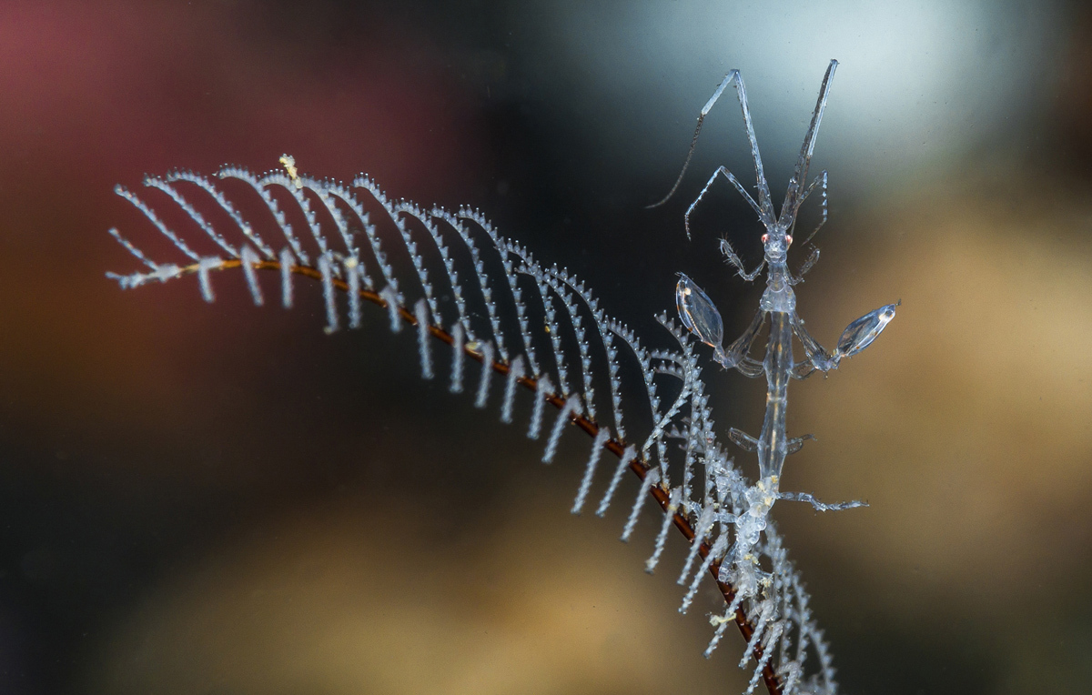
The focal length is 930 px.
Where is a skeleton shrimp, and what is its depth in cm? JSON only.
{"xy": [781, 327], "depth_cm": 3.6}
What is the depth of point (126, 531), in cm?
3.9
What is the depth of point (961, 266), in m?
0.045
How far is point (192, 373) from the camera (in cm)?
3.9
